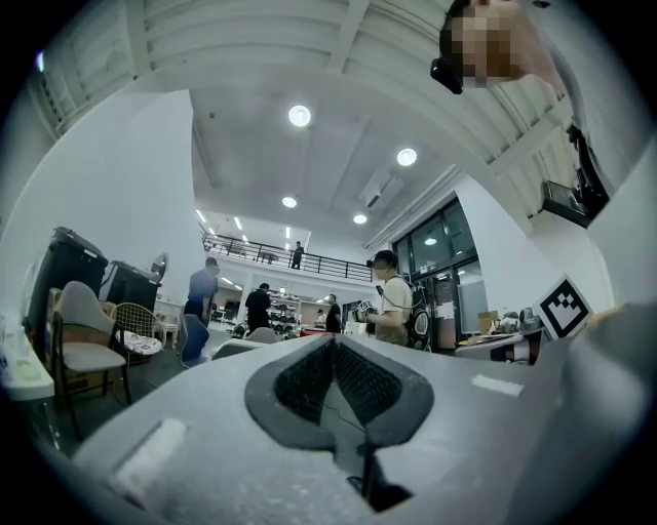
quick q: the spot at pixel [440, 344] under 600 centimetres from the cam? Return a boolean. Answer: true
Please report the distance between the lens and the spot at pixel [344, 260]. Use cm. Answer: approx. 695 centimetres
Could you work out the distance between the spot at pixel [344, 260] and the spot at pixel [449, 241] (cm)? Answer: approx. 422 centimetres
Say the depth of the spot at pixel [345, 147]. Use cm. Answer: approx. 415 centimetres
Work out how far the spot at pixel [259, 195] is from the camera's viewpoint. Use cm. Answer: approx. 604 centimetres
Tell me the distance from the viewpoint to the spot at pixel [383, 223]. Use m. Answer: approx. 6.78 metres
